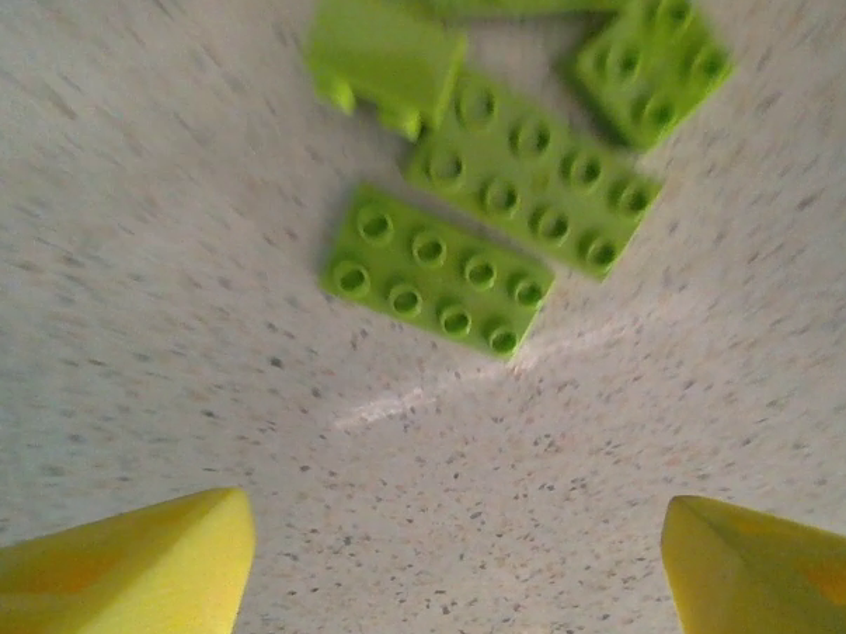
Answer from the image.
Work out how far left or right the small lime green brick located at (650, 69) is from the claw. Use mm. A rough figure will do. 47 mm to the right, more or less.
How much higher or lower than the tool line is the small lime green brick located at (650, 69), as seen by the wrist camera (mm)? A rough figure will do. Go 68 mm up.
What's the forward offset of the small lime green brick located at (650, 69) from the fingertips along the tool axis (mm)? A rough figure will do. Something like 82 mm.
